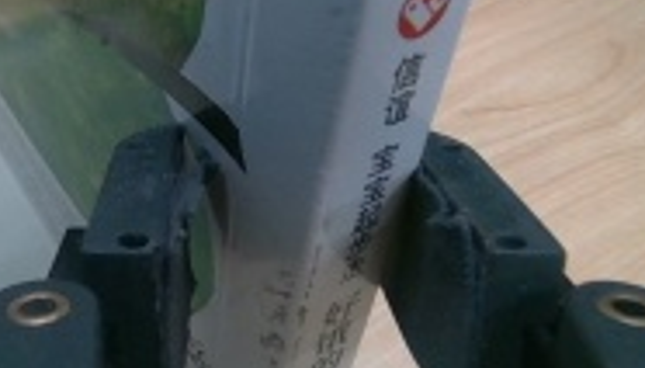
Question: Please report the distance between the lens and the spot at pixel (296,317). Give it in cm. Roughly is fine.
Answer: I'd say 9cm.

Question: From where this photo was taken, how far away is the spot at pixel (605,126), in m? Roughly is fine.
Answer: Looks like 0.28m.

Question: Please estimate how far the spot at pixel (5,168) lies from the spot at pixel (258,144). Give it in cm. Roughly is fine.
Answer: Estimated: 15cm.

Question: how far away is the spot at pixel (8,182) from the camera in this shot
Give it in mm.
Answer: I'd say 201mm.

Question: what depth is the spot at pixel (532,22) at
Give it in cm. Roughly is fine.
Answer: Estimated at 33cm.

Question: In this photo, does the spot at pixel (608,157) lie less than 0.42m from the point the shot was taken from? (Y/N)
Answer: Y

